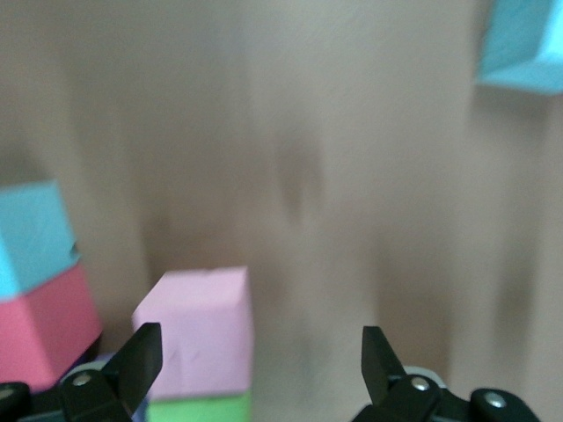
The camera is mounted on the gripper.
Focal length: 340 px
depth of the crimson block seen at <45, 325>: 207 millimetres
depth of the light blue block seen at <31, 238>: 207 millimetres
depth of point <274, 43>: 226 millimetres
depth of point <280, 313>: 263 millimetres
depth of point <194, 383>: 193 millimetres
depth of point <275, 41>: 225 millimetres
